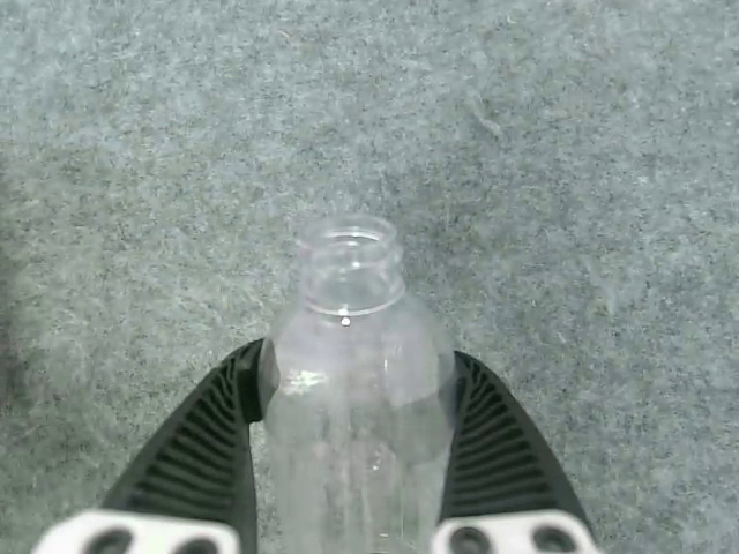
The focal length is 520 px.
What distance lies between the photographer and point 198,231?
0.254m

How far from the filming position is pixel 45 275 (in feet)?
0.817

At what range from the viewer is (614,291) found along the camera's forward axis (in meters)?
0.251

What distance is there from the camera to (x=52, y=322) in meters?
0.243

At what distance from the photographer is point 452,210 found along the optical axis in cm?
25.8

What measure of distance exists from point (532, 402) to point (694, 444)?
0.076 meters

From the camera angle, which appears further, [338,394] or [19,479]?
[19,479]

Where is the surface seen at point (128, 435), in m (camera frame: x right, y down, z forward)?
(-0.111, 0.070, 0.231)

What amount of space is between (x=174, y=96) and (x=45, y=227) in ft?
0.300

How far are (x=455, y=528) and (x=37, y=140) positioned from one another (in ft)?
0.935

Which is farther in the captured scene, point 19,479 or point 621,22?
point 621,22

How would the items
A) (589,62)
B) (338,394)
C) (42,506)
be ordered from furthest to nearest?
(589,62) > (42,506) > (338,394)

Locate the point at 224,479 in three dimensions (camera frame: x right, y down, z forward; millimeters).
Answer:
(-28, 36, 94)

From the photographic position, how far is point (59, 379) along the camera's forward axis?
237 mm

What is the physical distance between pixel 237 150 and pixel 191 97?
1.56 inches

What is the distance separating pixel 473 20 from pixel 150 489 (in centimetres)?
27.9

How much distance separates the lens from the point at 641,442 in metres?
0.236

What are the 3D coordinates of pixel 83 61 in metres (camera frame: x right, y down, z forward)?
(-0.158, -0.115, 0.278)

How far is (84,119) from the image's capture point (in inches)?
10.59

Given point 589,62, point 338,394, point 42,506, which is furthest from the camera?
point 589,62

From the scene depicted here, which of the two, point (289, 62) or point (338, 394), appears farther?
point (289, 62)

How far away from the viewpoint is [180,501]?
86 millimetres

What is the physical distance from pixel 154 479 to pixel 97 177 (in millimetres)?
218
